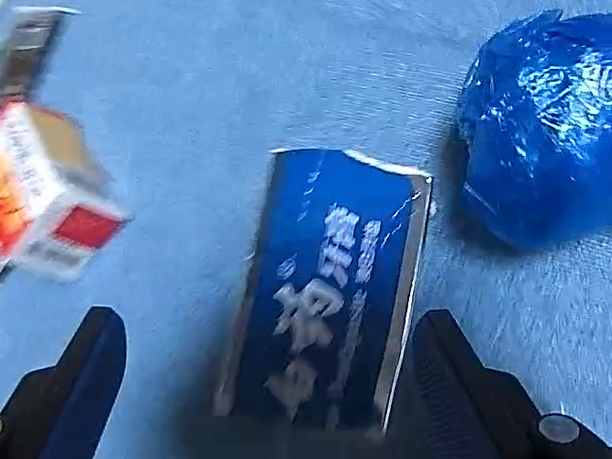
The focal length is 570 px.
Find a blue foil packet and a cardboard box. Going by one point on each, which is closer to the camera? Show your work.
Blue foil packet: pixel (317, 342), depth ~ 15.9 cm
Cardboard box: pixel (37, 206), depth ~ 23.1 cm
Depths: 15.9 < 23.1
Closer: blue foil packet
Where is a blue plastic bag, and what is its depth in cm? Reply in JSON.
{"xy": [598, 118], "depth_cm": 12.3}
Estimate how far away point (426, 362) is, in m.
0.105
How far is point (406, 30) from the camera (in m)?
0.229
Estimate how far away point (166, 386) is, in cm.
22.1
